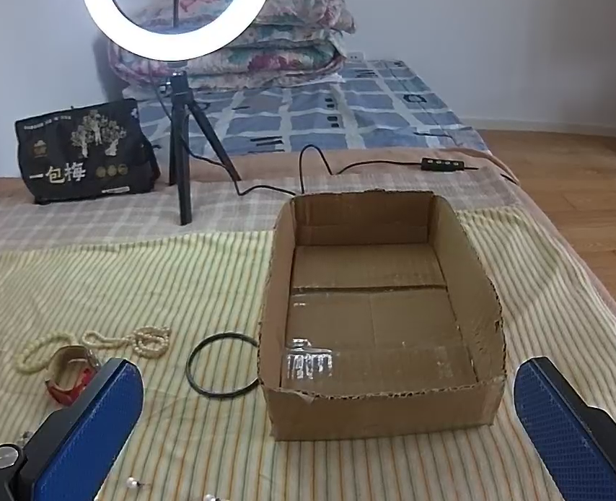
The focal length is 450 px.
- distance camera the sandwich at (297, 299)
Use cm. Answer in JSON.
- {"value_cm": null}
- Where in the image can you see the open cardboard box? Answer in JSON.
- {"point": [380, 322]}
